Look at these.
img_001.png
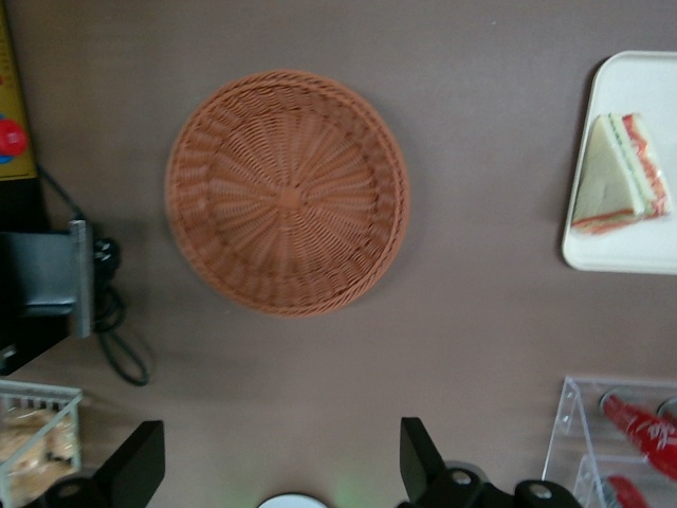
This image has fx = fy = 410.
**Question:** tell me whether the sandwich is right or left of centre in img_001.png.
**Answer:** Right.

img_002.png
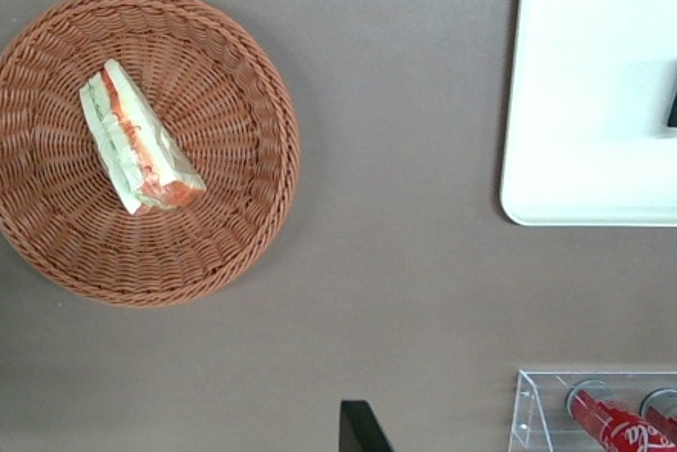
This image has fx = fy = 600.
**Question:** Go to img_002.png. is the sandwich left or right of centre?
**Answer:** Left.

